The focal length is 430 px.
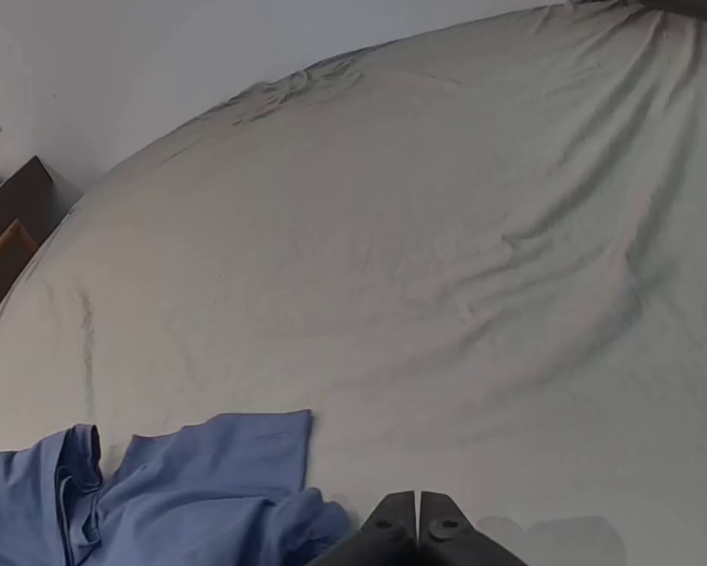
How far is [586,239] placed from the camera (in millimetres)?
311

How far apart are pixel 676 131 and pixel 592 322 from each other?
31.4 centimetres

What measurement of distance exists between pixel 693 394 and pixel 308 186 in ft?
1.654

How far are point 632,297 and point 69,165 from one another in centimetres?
194.4

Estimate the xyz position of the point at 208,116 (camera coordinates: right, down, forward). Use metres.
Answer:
(-0.497, -0.552, 1.335)

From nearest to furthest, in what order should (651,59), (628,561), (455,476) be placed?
(628,561) < (455,476) < (651,59)

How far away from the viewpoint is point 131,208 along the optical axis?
908 mm

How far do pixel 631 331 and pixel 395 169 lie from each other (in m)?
0.354

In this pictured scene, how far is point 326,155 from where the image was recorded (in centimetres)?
64.1

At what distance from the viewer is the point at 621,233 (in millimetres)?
299

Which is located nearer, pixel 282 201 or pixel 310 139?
pixel 282 201

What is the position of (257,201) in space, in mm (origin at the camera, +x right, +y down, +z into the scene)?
(-140, -117, 609)

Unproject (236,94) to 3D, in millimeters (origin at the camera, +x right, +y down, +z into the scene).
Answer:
(-414, -642, 1364)

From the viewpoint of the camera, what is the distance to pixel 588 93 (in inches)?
20.03

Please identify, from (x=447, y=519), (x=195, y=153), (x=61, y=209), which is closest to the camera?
(x=447, y=519)

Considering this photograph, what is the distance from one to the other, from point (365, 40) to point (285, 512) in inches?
53.65

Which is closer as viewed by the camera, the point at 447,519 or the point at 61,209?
the point at 447,519

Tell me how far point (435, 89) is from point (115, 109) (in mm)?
1277

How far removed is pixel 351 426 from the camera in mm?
272

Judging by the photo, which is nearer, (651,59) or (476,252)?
(476,252)

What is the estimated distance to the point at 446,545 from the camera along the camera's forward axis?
0.241 feet

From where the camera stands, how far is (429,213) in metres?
0.419

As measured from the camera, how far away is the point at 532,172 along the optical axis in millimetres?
407
